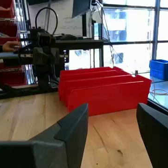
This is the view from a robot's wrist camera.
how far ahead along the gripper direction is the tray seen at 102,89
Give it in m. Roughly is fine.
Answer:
About 0.32 m.
